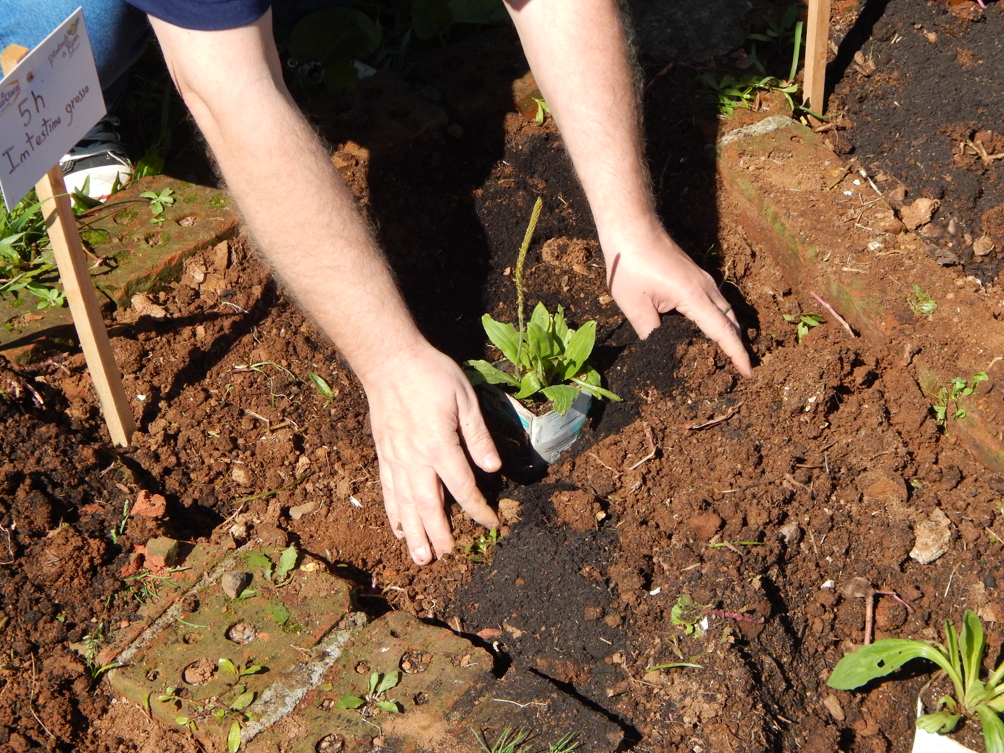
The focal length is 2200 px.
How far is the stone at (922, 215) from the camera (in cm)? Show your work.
Edge pixels: (902, 221), (939, 201)
True size: about 4.4 cm
Size in the image = sqrt((939 - 902)^2 + (221 - 201)^2) = 42 px
Distance = focal length * true size / size in the image = 2200 * 4.4 / 42 = 230.5 cm
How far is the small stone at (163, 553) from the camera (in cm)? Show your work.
Edge pixels: (160, 536), (160, 569)
True size: about 2.9 cm
Size in the image = 569 - 536 = 33 px
Distance = focal length * true size / size in the image = 2200 * 2.9 / 33 = 193.3 cm
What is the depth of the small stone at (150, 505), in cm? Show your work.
Edge pixels: (132, 508), (165, 508)
True size: about 3.0 cm
Size in the image = 165 - 132 = 33 px
Distance = focal length * true size / size in the image = 2200 * 3.0 / 33 = 200.0 cm
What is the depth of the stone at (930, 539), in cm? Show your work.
Edge pixels: (938, 507), (925, 563)
True size: about 5.0 cm
Size in the image = sqrt((938 - 925)^2 + (563 - 507)^2) = 57 px
Distance = focal length * true size / size in the image = 2200 * 5.0 / 57 = 193.0 cm
